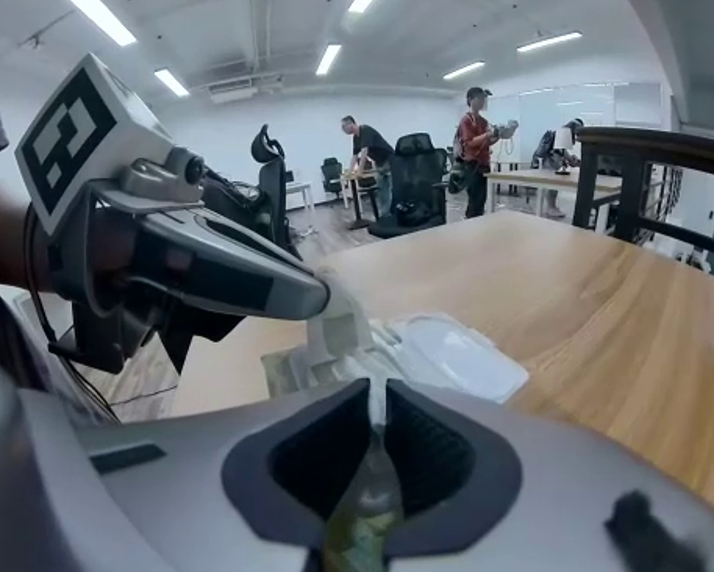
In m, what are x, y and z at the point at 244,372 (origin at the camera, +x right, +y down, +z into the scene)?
(-0.116, 0.090, 0.229)

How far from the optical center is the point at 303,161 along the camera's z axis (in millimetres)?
4809

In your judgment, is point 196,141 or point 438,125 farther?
point 438,125

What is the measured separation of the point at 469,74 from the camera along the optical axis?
12.617 ft

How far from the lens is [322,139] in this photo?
472.7 cm

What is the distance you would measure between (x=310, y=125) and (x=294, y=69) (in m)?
1.237

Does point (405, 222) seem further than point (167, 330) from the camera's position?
Yes

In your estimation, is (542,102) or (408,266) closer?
(408,266)

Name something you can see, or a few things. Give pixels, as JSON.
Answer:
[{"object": "thin translucent wipe", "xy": [371, 463]}, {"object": "open lid", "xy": [461, 353]}]

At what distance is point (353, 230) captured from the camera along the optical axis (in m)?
3.687

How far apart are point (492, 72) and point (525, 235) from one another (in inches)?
233.09

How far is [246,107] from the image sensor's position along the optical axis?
4.030 meters

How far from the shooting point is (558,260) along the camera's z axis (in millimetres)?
317

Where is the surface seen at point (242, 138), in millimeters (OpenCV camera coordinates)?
(-2486, -3076, 4266)

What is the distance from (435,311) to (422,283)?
7.1 centimetres

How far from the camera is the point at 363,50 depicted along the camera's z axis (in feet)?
11.109

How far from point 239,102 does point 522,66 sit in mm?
5894

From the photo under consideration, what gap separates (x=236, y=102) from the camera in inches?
154.90
